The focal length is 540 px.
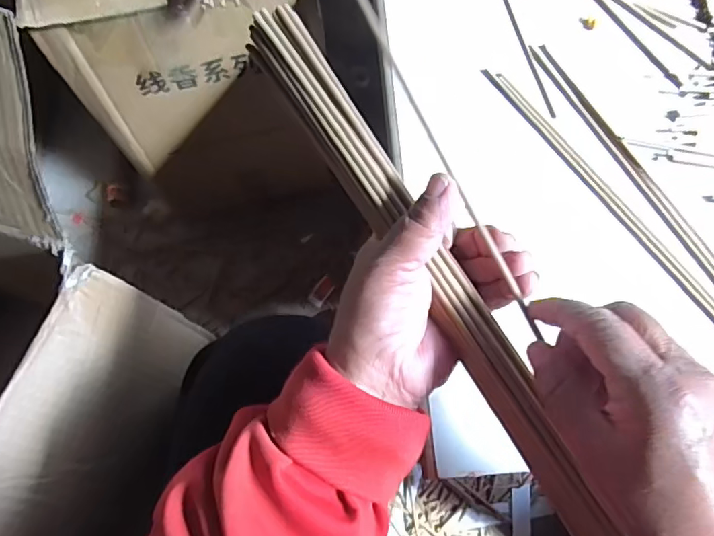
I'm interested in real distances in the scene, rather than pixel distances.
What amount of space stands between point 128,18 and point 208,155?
318 millimetres

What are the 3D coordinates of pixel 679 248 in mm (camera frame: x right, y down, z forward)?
(237, -14, 383)

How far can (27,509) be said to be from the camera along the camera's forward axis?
36.2 cm

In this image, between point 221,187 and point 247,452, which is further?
point 221,187

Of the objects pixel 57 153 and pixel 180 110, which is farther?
pixel 57 153

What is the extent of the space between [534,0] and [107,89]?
0.447 meters

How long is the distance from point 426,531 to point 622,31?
0.621 m

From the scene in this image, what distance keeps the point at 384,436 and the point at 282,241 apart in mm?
586

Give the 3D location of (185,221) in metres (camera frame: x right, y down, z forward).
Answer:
(-0.268, -0.072, 0.855)

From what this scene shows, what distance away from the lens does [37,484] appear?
367 mm

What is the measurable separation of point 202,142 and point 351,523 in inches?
28.12

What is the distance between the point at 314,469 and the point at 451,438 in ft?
0.375

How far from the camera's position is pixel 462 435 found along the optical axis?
33.2cm

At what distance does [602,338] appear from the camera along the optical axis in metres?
0.209

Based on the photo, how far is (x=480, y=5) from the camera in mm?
465

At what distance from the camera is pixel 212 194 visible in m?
0.847

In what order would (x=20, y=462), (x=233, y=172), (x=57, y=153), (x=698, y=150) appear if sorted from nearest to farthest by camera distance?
(x=20, y=462) < (x=698, y=150) < (x=233, y=172) < (x=57, y=153)

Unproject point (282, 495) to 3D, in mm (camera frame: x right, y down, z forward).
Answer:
(-33, 102, 242)

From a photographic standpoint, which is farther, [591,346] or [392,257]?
[392,257]

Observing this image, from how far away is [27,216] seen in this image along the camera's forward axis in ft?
1.235

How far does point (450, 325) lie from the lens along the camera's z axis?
26.6cm

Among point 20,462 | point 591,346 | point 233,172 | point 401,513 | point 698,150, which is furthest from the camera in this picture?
point 233,172

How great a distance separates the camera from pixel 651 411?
192mm
